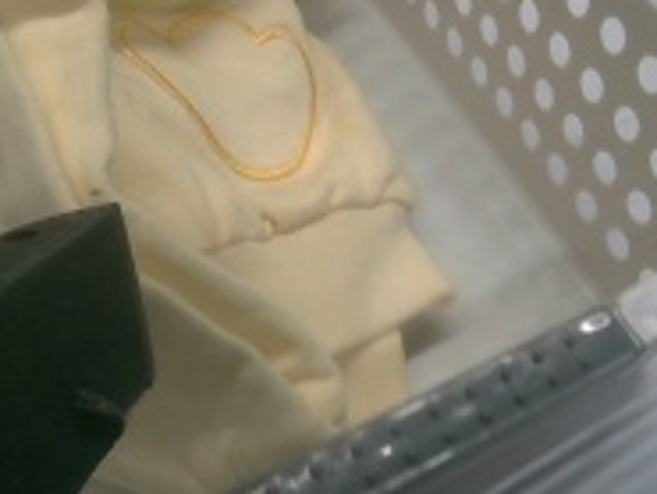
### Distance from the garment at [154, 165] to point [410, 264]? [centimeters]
6.8 cm

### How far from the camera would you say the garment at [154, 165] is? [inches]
7.1 in

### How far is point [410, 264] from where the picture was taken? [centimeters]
20.6 cm

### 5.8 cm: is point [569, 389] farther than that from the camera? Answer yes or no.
yes

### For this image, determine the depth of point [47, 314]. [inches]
3.0 in

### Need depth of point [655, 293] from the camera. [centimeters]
12.1 cm

